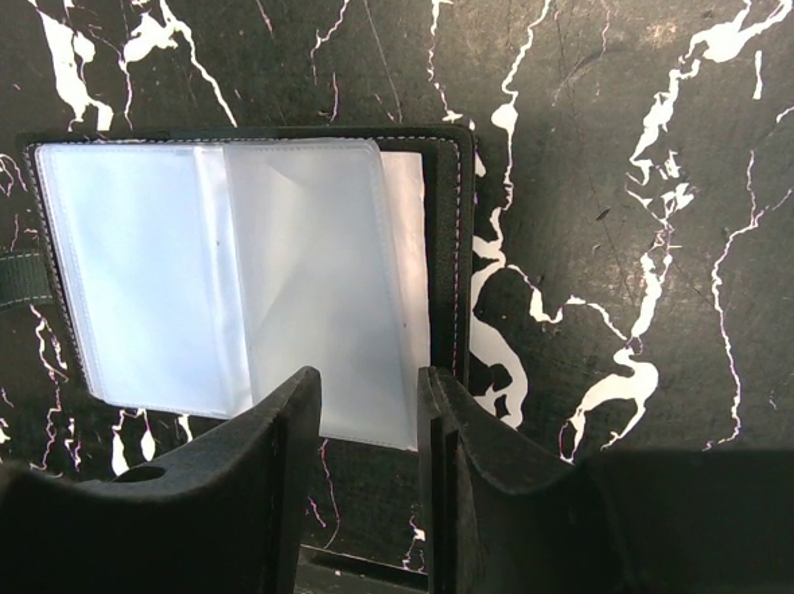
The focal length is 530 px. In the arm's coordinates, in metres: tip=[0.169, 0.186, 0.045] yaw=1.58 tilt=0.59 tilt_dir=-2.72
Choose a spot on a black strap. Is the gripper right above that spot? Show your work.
Black strap: at (6, 281)
Going straight down, the gripper lands at: (387, 346)
Gap right in the image ≈ -0.147 m
Gap up in the image ≈ 0.011 m
Image right, in the arm's axes = (cos(yaw), sin(yaw)) = (cos(1.58), sin(1.58)) = (-0.009, 1.000)
Image up, in the arm's axes = (-sin(yaw), cos(yaw)) = (-1.000, -0.009)
Move = gap right × image right + gap up × image up = -0.147 × (-0.009, 1.000) + 0.011 × (-1.000, -0.009) = (-0.010, -0.147) m
New position = tip + move = (0.169, 0.186) + (-0.010, -0.147) = (0.159, 0.039) m
Distance to move = √((-0.010)² + (-0.147)²) = 0.147 m
Lined up (within 0.02 m)? 0.147 ≥ 0.02, so no
